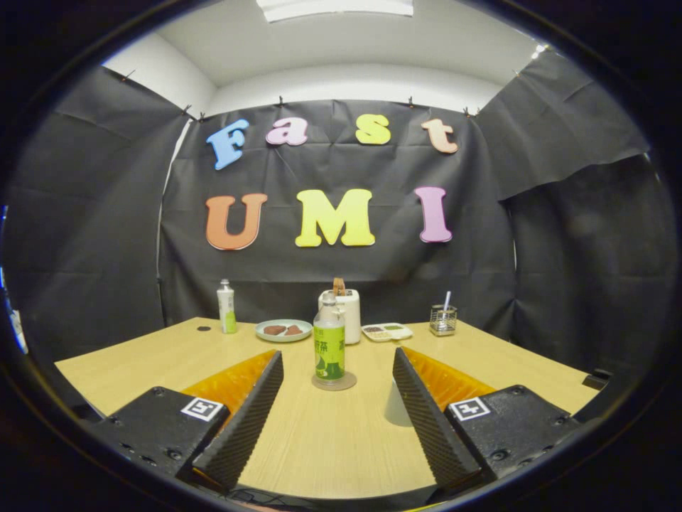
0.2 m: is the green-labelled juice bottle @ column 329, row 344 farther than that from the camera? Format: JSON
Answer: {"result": true}
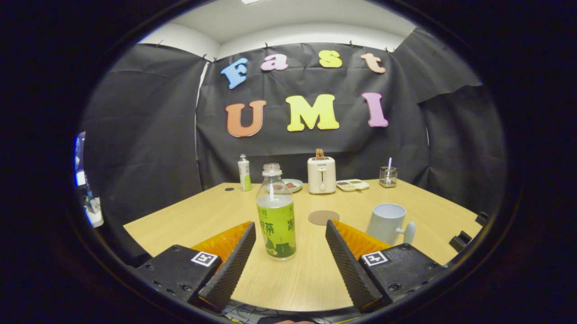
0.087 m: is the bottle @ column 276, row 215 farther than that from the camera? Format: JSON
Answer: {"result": true}
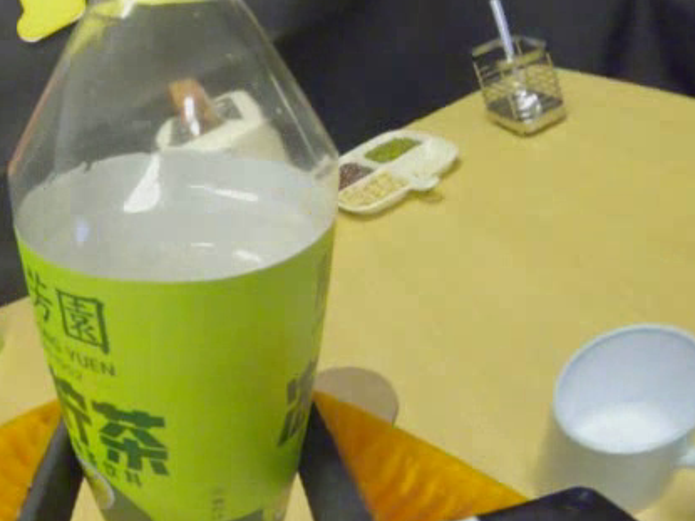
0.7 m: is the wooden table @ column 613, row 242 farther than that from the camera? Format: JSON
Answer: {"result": false}
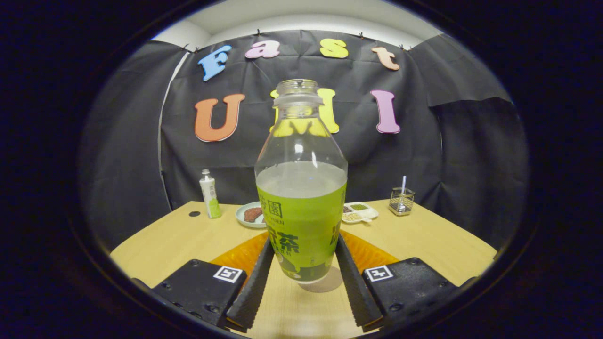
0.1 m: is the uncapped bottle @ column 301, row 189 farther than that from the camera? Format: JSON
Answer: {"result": false}
